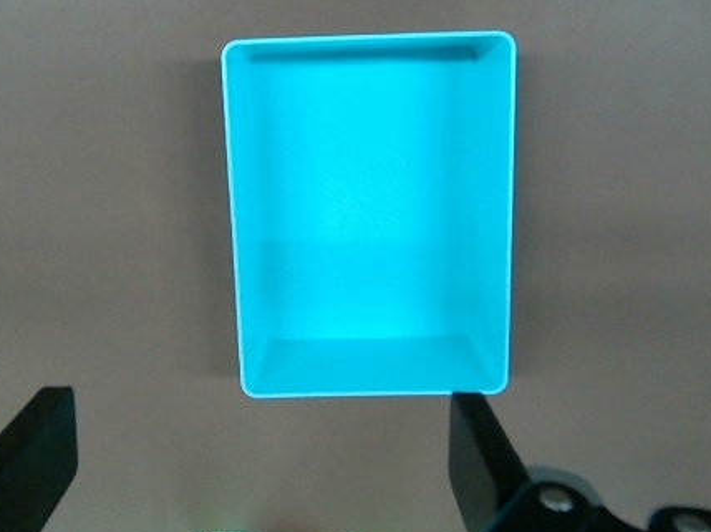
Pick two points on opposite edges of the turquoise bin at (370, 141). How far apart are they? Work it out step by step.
Physical span ~ 24.6 cm
Opposite edges: (232, 217), (510, 211)
Apparent span = sqrt((510 - 232)**2 + (217 - 211)**2) = 278 px
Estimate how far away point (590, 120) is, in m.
0.62
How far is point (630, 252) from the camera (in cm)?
64.2
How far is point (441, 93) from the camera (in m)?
0.62
